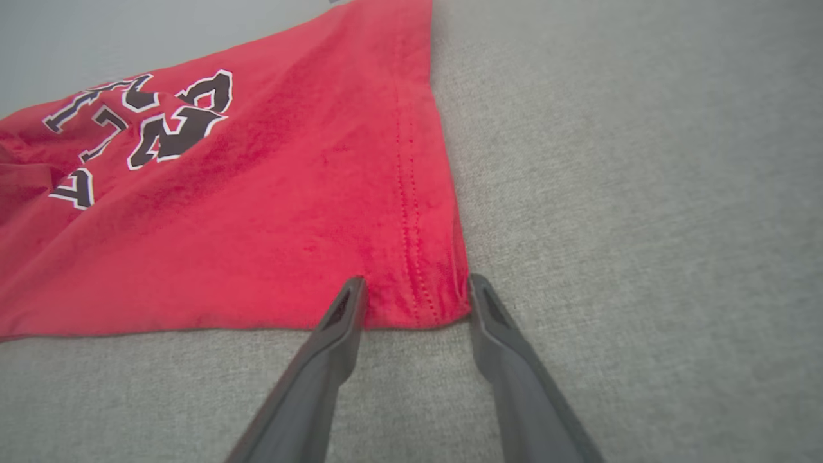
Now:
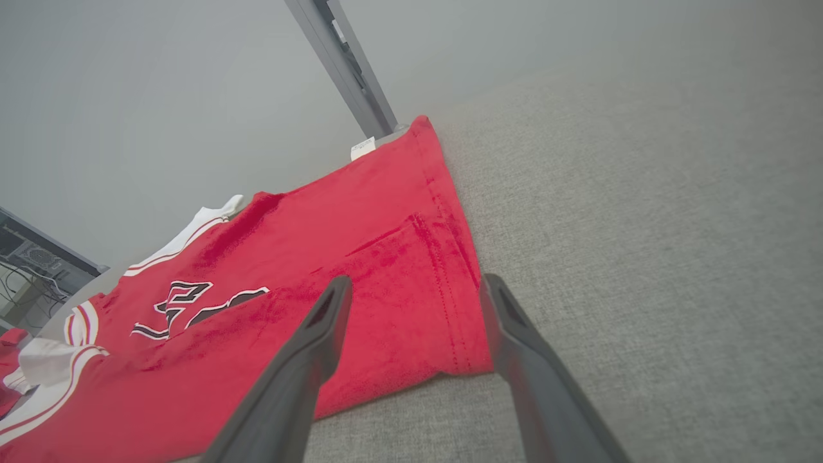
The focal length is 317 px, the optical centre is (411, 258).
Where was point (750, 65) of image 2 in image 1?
out of view
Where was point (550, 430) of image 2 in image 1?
on the gripper
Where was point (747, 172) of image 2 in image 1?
out of view
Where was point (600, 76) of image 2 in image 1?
out of view
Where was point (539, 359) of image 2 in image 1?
on the gripper
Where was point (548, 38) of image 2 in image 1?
out of view
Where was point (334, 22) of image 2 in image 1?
out of view
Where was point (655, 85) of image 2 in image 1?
out of view
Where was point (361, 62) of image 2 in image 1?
out of view
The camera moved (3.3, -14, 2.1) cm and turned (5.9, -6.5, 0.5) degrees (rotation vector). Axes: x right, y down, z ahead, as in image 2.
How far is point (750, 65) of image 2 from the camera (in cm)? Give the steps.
Match in image 1: out of view, so can't triangulate
Estimated depth ≈ 18.0 cm
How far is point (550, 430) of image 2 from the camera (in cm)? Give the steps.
Match in image 1: it moves with the camera, so can't triangulate
Estimated depth ≈ 6.0 cm
